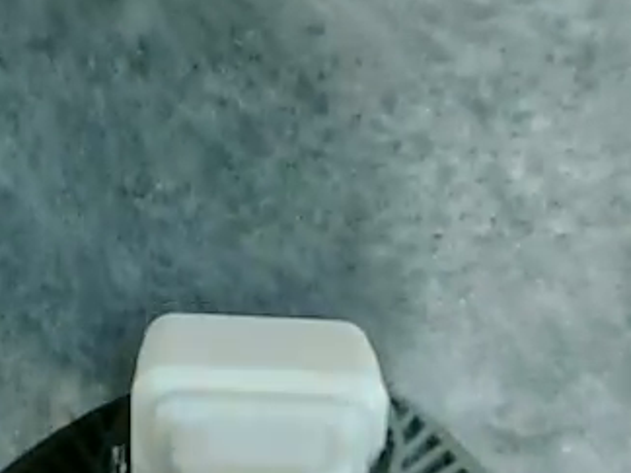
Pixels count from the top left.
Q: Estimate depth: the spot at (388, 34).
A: around 6.0 inches
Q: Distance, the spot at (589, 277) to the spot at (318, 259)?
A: around 1.8 inches
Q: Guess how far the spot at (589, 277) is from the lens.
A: around 6.1 inches
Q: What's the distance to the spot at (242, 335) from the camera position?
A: around 5.0 inches
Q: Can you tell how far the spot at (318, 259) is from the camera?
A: around 6.2 inches
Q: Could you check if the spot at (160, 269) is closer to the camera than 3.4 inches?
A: nope
